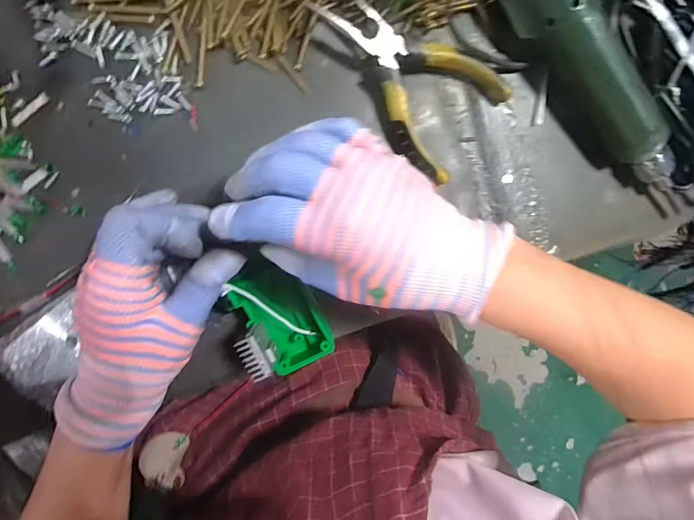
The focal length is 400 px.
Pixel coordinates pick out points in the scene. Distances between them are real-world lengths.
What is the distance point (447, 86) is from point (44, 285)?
330 millimetres

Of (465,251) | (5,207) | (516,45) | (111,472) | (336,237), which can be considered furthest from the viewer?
(516,45)

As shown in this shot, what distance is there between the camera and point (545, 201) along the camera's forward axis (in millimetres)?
331

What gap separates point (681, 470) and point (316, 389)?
0.838 ft

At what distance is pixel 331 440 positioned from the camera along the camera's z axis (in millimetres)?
282

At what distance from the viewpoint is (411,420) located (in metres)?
0.316

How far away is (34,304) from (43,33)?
0.603 ft

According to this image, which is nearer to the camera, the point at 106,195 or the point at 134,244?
the point at 134,244

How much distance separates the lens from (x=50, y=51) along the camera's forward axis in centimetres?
27.1

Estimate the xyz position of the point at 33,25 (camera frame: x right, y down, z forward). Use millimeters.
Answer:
(-206, -154, 266)

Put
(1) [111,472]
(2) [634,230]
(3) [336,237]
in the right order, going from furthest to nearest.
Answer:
(2) [634,230]
(1) [111,472]
(3) [336,237]

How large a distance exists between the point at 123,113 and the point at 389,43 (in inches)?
7.48

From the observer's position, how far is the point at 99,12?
0.883 ft

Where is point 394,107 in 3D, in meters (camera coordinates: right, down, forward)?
(0.034, -0.109, 0.288)

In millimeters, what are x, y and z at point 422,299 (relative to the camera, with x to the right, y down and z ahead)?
(38, 20, 207)

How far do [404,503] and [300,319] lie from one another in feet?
0.467

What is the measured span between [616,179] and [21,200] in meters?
0.451

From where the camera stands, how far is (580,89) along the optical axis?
11.74 inches

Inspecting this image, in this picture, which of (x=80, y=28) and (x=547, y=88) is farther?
(x=547, y=88)

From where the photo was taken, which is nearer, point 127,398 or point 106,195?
point 127,398

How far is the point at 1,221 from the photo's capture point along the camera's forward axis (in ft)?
0.915

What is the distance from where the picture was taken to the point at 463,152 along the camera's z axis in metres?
0.318

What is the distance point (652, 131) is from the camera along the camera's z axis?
11.38 inches
